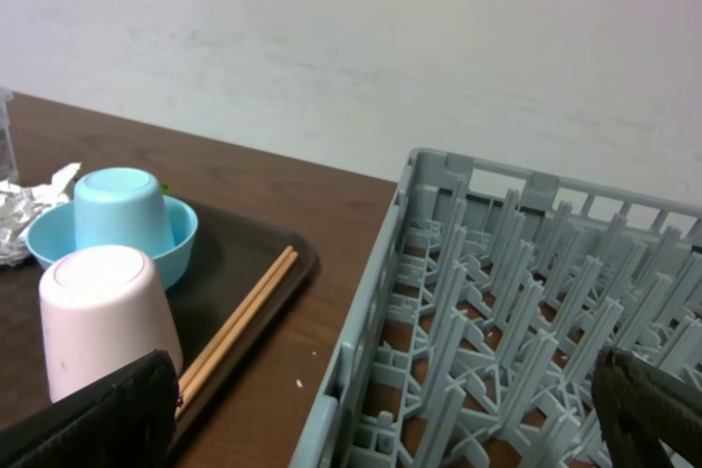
| finger-to-white cup gap | 7 inches |
| fingertip plane to the black tray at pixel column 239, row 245 | 12 inches |
| the light blue bowl at pixel column 51, row 235 lateral side relative to the gripper | left |
| axial distance tip to the light blue bowl at pixel column 51, row 235 | 8 inches |
